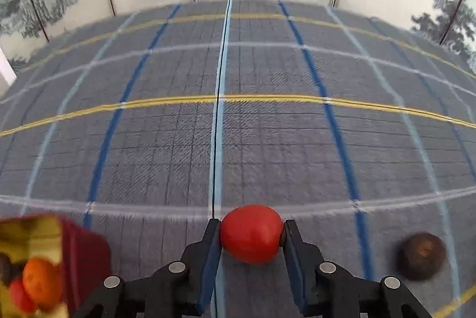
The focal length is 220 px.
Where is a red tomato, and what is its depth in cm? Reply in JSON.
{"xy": [250, 234], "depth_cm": 9.6}
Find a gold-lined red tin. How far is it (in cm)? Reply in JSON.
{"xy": [81, 247], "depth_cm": 9.4}
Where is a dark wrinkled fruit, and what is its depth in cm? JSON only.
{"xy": [422, 256], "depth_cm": 10.8}
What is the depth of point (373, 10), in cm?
57.7
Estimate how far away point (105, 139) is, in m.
0.174
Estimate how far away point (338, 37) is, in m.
0.290
